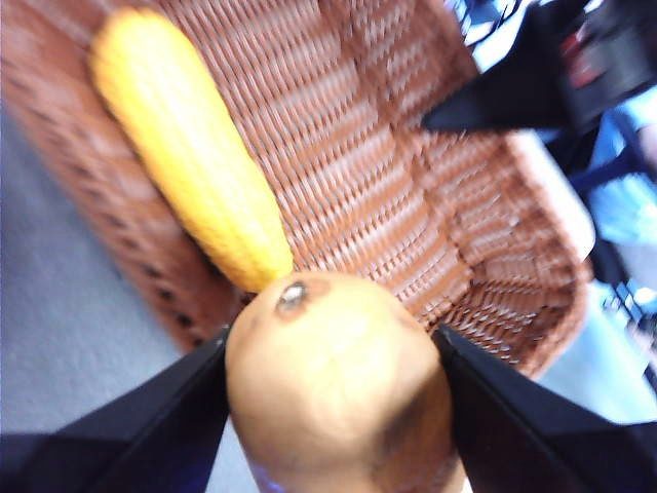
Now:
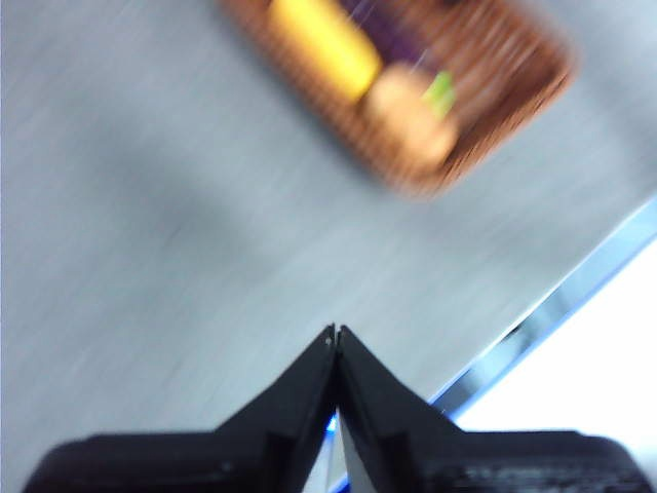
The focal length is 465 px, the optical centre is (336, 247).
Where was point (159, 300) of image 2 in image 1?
out of view
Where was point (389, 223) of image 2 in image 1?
hidden
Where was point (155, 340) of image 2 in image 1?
out of view
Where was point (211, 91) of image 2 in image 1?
out of view
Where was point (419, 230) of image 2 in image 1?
hidden
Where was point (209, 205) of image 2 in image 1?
out of view
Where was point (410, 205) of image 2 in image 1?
hidden
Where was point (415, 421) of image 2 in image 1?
on the gripper
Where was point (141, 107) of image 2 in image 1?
out of view
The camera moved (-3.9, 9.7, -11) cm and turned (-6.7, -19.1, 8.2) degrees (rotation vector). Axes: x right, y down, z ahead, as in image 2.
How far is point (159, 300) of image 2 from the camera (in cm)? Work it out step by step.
Same point in image 1: out of view, so can't triangulate
Depth ≈ 39.9 cm
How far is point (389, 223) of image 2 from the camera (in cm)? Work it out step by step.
Same point in image 1: hidden, so can't triangulate
Depth ≈ 46.3 cm
